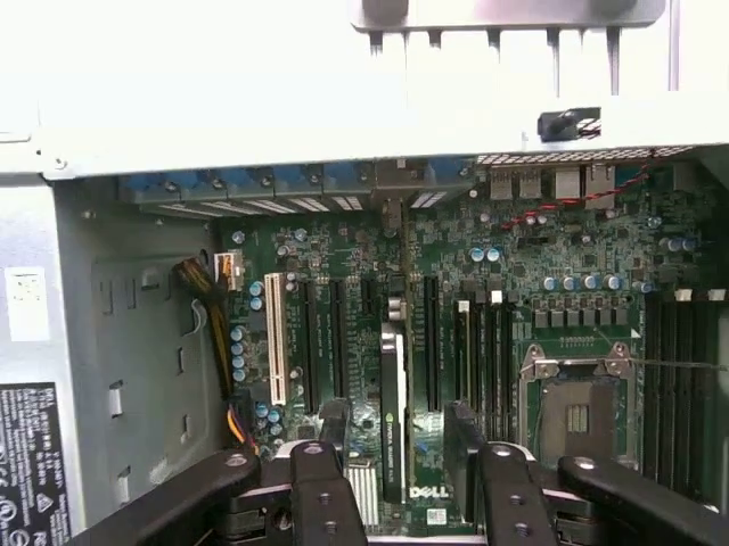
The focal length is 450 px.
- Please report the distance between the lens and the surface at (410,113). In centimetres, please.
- 14.1cm or so.
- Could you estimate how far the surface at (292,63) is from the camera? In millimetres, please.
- 306mm.
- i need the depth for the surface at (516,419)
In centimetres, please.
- It's 29.8cm away.
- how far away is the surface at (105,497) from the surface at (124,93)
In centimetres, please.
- Approximately 26.2cm.
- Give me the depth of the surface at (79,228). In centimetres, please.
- Depth: 16.6cm.
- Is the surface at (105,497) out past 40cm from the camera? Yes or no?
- No
